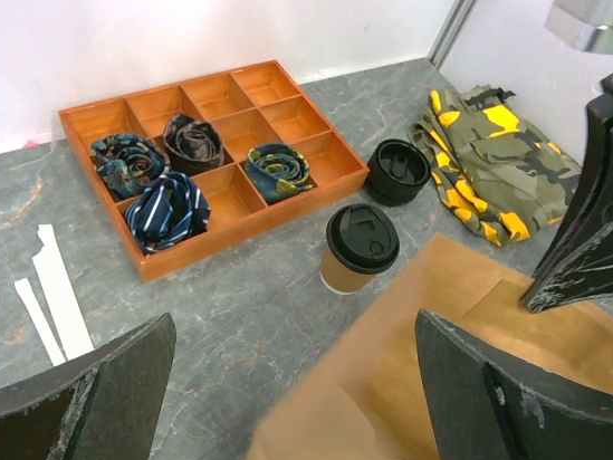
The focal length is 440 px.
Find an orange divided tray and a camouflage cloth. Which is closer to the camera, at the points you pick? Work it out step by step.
Orange divided tray: at (230, 201), depth ≈ 61.0 cm
Camouflage cloth: at (494, 168), depth ≈ 71.1 cm
Compare the depths: 61.0 < 71.1
Answer: orange divided tray
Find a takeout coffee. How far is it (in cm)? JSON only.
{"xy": [361, 248], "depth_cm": 49.3}
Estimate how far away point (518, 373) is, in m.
0.09
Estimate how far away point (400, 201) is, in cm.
65.3
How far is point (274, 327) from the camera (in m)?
0.54
